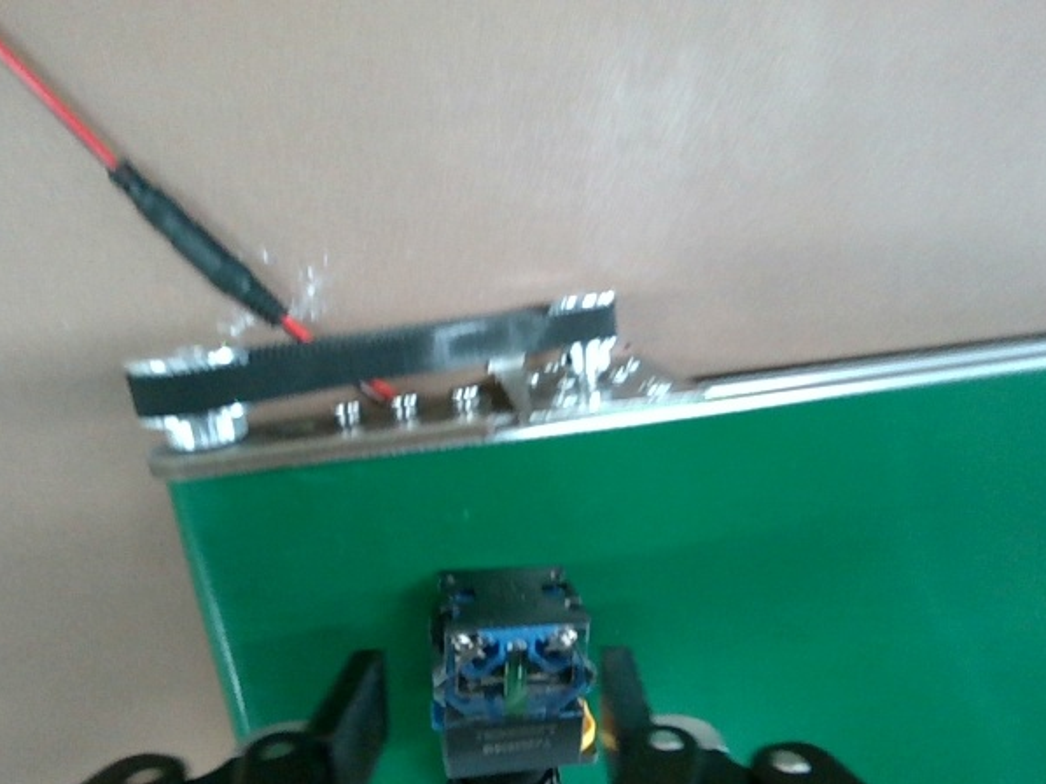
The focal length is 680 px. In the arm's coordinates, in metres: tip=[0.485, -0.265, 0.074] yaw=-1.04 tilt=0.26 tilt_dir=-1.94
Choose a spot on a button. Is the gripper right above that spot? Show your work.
Button: pixel (513, 674)
Spot straight below the gripper: (493, 684)
Error right in the image: about 0.003 m
Error up in the image: about 0.017 m
Image right, in the arm's axes = (cos(yaw), sin(yaw)) = (cos(-1.04), sin(-1.04)) = (0.506, -0.862)
Image up, in the arm's axes = (-sin(yaw), cos(yaw)) = (0.862, 0.506)
Move = error right * image right + error up * image up = 0.003 * (0.506, -0.862) + 0.017 * (0.862, 0.506) = (0.016, 0.006) m
New position = tip + move = (0.485, -0.265) + (0.016, 0.006) = (0.501, -0.259) m
Length of the move = sqrt(0.016^2 + 0.006^2) = 0.017 m
Lined up (within 0.02 m)? 0.017 < 0.02, so yes
